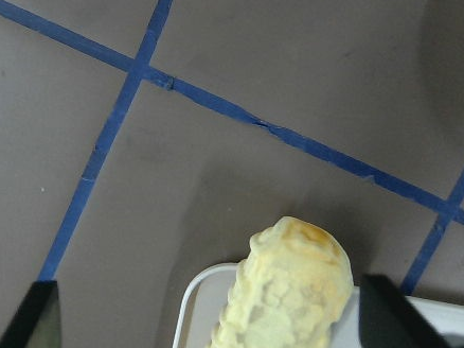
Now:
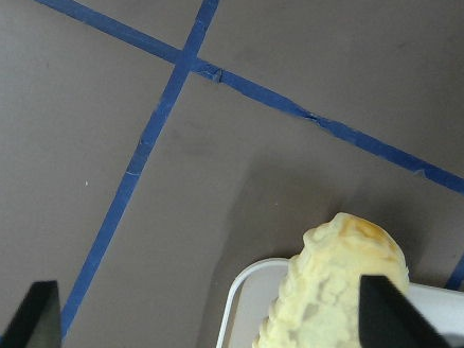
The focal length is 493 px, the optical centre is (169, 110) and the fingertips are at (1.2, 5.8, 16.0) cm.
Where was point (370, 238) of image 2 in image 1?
[313, 241]
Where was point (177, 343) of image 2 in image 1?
out of view
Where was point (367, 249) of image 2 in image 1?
[309, 252]
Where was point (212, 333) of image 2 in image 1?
[168, 339]
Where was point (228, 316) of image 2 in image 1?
[182, 321]
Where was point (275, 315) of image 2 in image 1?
[225, 318]
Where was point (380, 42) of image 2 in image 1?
[327, 52]
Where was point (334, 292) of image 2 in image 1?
[278, 294]
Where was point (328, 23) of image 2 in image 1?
[276, 33]
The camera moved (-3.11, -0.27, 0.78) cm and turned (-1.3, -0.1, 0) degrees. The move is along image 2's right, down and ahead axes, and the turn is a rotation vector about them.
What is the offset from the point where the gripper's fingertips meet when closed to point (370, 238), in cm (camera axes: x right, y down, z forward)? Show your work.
In image 1: (313, 241)
Lens distortion: small
Without the rotation = (313, 241) rotated by (1.3, 0.1, 0) degrees = (313, 229)
Shift in x = 313 - 370 = -57 px
Pixels from centre = 313 - 169 = 144 px
Depth = (focal length * move right - pixels from centre * move ahead) / shift = (493 * (-3.11) - 144 * 0.78) / (-57) = (-1533.23 - 112.32) / (-57) = -1645.55 / (-57) = 28.9 cm
Right of the camera = (x - centre x) * depth / focal length = (370 - 169) * 28.9 / 493 = 11.8 cm
Down from the camera = (y - centre y) * depth / focal length = (238 - 110) * 28.9 / 493 = 7.5 cm
Offset = (right, down, depth) - fingertips = (11.8, 7.5, 28.9) - (1.2, 5.8, 16.0) = (10.6, 1.7, 12.9) cm
Between the fingers? no
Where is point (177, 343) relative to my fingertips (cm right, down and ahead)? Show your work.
In image 1: out of view, so can't triangulate
Depth by eye ~ 35.2 cm
Right of the camera = (x - centre x) * depth / focal length = (177 - 169) * 35.2 / 493 = 0.6 cm
Down from the camera = (y - centre y) * depth / focal length = (343 - 110) * 35.2 / 493 = 16.6 cm
Offset = (right, down, depth) - fingertips = (0.6, 16.6, 35.2) - (1.2, 5.8, 16.0) = (-0.6, 10.8, 19.2) cm
Between the fingers? no
